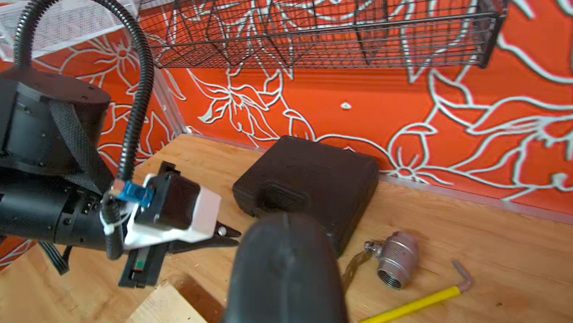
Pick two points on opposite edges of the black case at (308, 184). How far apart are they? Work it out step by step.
Real span ≈ 23.3 cm
Edge pixels: (258, 160), (363, 211)
Span in the image = √((363 - 258)² + (211 - 160)²) = 117 px
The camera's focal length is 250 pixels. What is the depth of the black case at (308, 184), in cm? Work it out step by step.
Depth = focal length · real span / span in the image = 250 · 23.3 / 117 = 49.8 cm
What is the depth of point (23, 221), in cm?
19.7
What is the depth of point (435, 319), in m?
0.31
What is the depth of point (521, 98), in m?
0.36
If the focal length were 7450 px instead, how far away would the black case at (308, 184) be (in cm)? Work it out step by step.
Depth = focal length · real span / span in the image = 7450 · 23.3 / 117 = 1483.6 cm
